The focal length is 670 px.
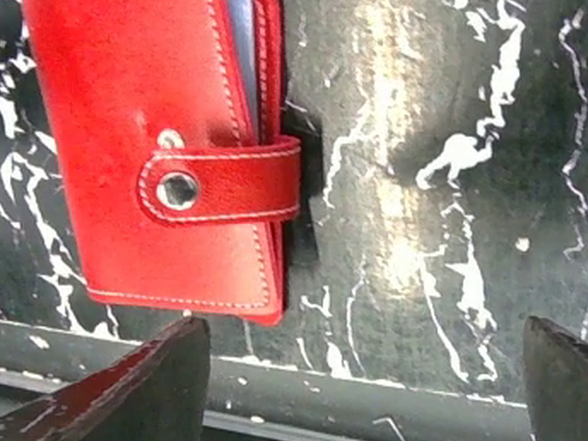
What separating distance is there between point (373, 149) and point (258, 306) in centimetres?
5.9

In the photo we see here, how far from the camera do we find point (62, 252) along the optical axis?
0.263 meters

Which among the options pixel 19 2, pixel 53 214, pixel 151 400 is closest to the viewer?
pixel 151 400

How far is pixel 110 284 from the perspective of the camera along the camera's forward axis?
0.750 feet

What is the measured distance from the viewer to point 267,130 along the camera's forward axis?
0.641ft

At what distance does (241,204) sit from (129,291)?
2.48 inches

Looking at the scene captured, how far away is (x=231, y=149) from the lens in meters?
0.182

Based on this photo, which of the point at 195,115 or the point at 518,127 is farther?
the point at 195,115

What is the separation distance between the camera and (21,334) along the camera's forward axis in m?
0.294

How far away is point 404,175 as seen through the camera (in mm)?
186

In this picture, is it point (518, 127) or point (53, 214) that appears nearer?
point (518, 127)

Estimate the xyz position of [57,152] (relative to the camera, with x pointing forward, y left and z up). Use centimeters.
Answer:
(22.4, 7.5, 2.1)

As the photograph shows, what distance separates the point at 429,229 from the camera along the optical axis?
0.189 meters

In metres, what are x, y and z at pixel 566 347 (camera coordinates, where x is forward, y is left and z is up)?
(0.114, -0.049, -0.023)

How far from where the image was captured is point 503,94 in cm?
16.5

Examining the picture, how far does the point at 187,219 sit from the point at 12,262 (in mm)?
126

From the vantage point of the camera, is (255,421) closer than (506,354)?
No

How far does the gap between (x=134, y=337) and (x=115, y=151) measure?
3.39 inches

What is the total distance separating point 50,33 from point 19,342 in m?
0.148

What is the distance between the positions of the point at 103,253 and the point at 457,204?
4.57 inches

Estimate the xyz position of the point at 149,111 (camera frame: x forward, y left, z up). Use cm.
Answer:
(19.7, 4.0, 3.0)

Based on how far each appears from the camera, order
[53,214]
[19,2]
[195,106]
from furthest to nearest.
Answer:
1. [53,214]
2. [19,2]
3. [195,106]

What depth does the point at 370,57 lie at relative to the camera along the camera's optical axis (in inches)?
7.03
